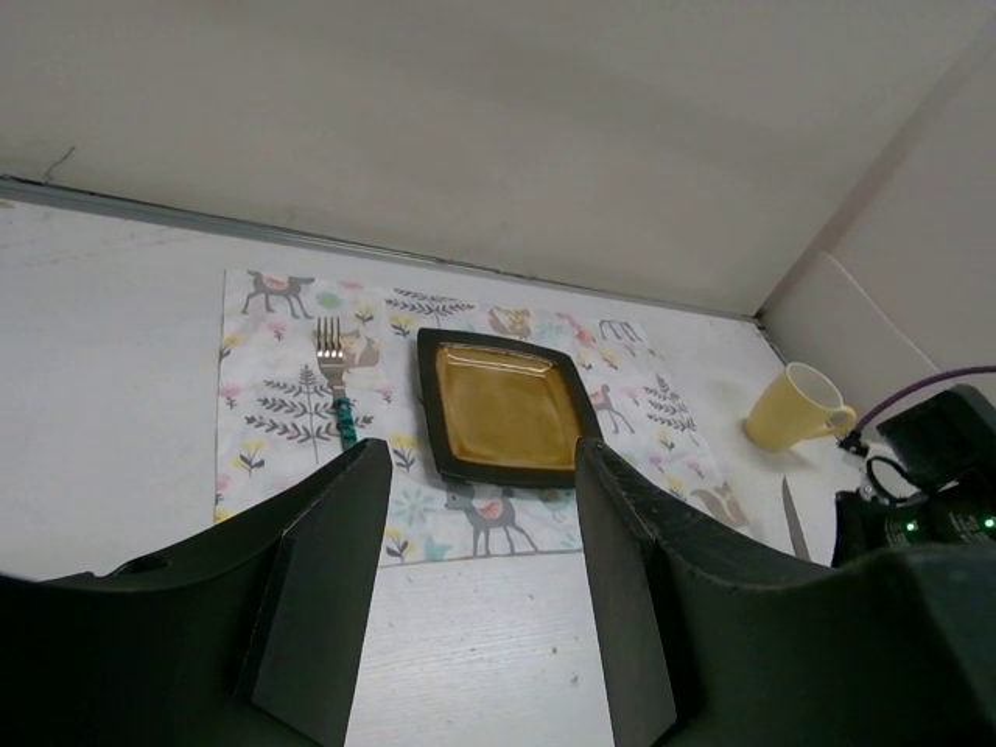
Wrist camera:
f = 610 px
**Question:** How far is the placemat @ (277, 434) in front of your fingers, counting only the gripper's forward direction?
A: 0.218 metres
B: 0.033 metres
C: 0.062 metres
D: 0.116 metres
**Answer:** A

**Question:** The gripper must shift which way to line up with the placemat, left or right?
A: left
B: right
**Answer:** A

